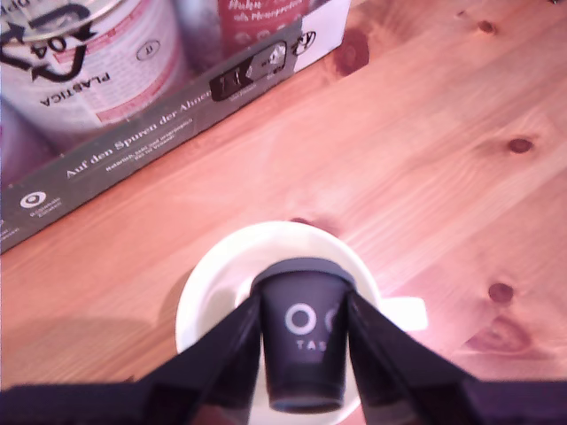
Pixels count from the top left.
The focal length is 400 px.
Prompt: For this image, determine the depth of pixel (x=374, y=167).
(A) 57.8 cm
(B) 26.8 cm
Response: (B) 26.8 cm

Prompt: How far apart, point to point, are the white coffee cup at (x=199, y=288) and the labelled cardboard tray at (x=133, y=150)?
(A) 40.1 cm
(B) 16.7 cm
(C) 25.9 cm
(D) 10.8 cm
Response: (D) 10.8 cm

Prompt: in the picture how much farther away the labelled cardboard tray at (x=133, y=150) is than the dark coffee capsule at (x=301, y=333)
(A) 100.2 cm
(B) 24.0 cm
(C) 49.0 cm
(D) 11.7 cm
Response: (D) 11.7 cm

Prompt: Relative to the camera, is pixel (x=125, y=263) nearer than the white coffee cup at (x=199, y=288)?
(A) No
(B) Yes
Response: (A) No

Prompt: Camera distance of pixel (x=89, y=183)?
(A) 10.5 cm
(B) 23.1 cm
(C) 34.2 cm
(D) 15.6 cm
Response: (B) 23.1 cm

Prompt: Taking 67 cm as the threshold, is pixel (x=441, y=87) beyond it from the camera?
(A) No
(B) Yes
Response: (A) No

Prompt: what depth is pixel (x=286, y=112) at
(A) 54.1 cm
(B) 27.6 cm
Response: (B) 27.6 cm

